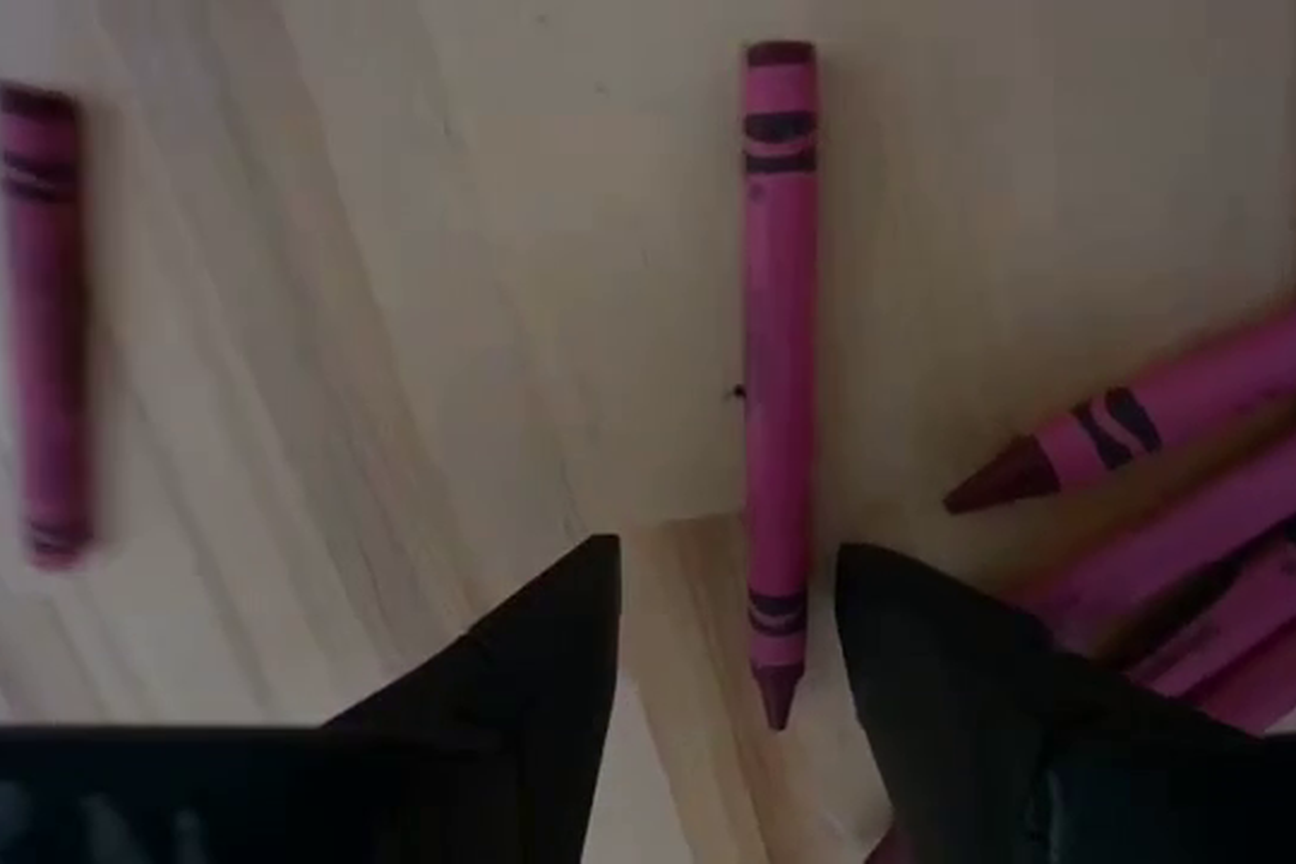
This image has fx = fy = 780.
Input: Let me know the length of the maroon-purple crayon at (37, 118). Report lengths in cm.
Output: Somewhere around 8 cm.
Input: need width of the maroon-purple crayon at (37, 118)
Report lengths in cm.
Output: I'd estimate 1 cm.
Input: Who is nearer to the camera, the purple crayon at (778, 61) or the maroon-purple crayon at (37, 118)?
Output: Looks like the purple crayon.
